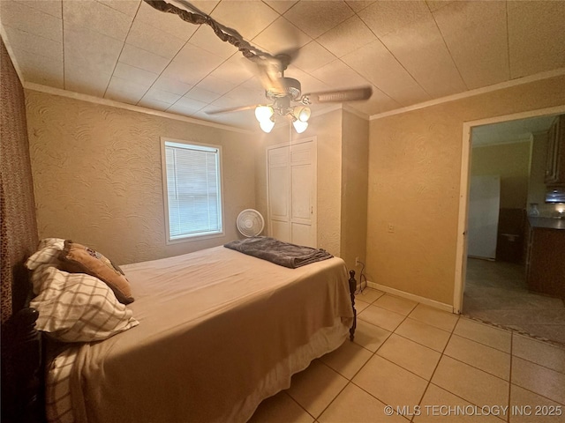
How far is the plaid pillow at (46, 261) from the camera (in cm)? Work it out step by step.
Opposite edges: (64, 240), (32, 290)
Actual size ≈ 33.9 cm
Size in pixels = √((64 - 32)² + (290 - 240)²) = 59 px
Focal length ≈ 220 px
Distance = focal length · actual size / size in pixels = 220 · 33.9 / 59 = 126.4 cm
